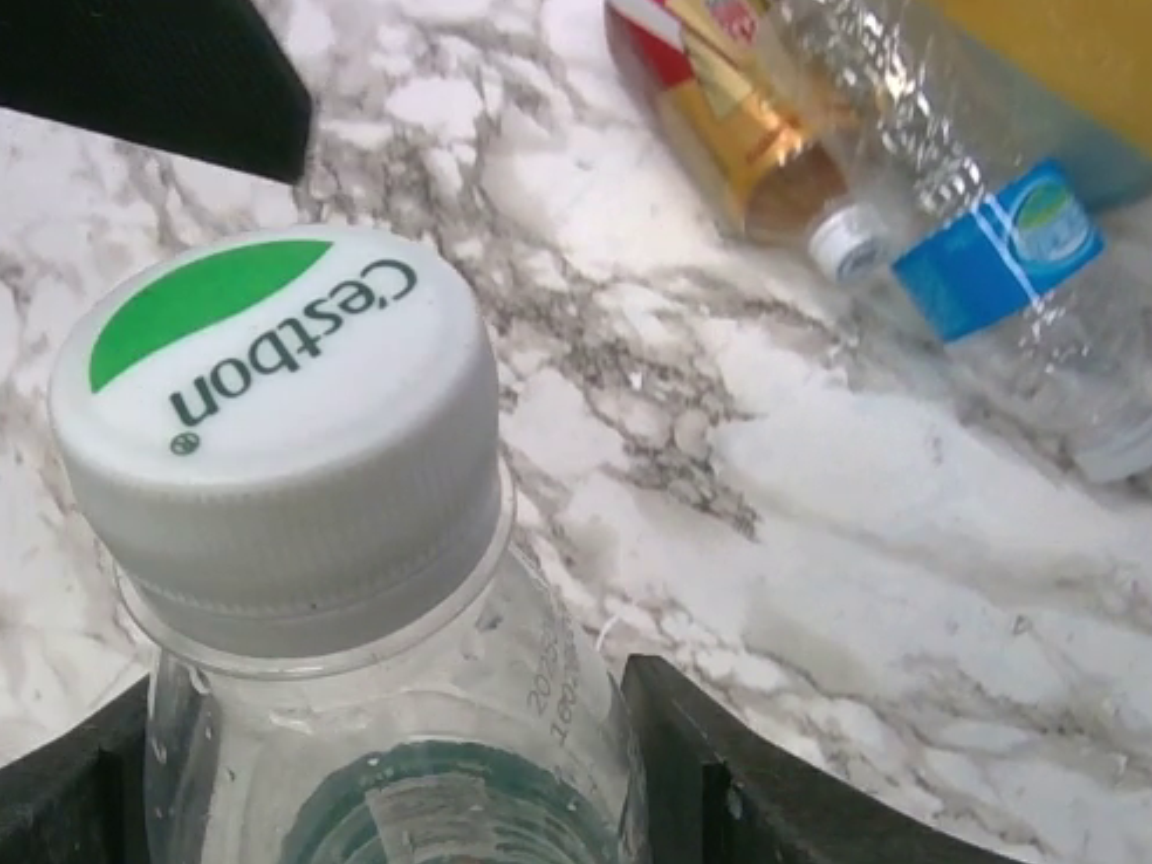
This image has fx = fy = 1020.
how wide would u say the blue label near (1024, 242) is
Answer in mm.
38
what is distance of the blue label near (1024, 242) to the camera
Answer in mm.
356
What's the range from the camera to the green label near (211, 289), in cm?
7.3
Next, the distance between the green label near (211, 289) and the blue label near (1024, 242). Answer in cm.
36.7
